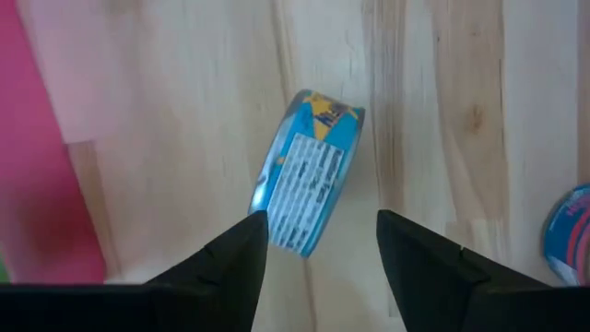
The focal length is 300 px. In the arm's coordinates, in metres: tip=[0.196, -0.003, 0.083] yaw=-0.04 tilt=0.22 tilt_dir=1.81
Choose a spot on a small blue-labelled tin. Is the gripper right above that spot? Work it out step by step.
Small blue-labelled tin: pixel (309, 175)
Spot straight below the gripper: (324, 209)
Offset right in the picture ≈ -0.007 m
Offset up in the picture ≈ 0.015 m
Picture right, in the arm's axes = (cos(yaw), sin(yaw)) = (cos(-0.04), sin(-0.04)) = (0.999, -0.040)
Picture up, in the arm's axes = (-sin(yaw), cos(yaw)) = (0.040, 0.999)
Move = offset right · picture right + offset up · picture up = -0.007 · (0.999, -0.040) + 0.015 · (0.040, 0.999) = (-0.006, 0.015) m
New position = tip + move = (0.196, -0.003) + (-0.006, 0.015) = (0.190, 0.012) m
Length of the move = √((-0.006)² + 0.015²) = 0.016 m
Lined up (within 0.02 m)? 0.016 < 0.02, so yes
